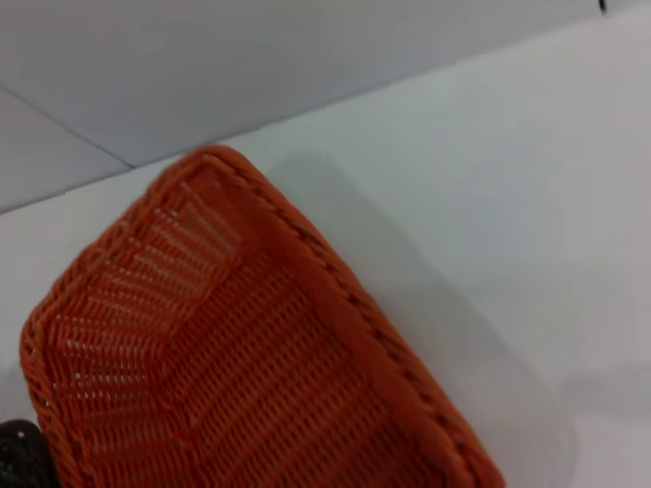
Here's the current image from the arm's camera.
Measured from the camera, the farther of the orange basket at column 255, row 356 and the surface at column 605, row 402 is the orange basket at column 255, row 356.
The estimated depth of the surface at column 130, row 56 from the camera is 16.1 in.
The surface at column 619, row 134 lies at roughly 14.2 in from the camera.
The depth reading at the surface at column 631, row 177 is 13.7 in.
